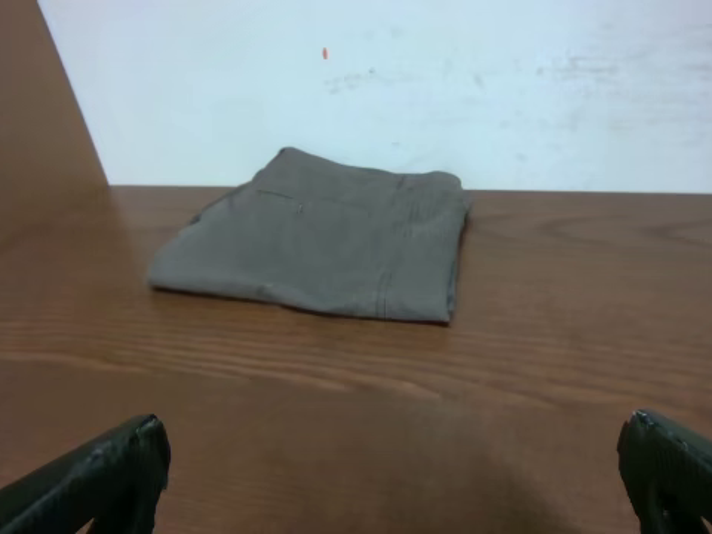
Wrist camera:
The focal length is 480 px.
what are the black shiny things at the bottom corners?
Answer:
They look like the tips of the gripper's fingers.
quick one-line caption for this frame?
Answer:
A folded piece of grey fabric lies on a brown wood-grain table between two dark gripper fingers, with a white surface behind it.
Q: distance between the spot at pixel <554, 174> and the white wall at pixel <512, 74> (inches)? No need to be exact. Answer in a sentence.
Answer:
Between the spot at pixel <554, 174> and the white wall at pixel <512, 74>, the distance is 5 in.
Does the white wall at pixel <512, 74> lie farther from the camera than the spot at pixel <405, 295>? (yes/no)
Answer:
yes
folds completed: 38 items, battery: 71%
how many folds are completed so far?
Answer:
38 items have been folded so far.
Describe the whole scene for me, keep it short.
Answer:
A brown surface with visible wood grain fills most of the view, and a folded grey cloth item sits on it towards the back. Behind it is a white surface with some scuffs and a small orange-red mark. Two dark gripper tips poke in at the lower left and lower right.
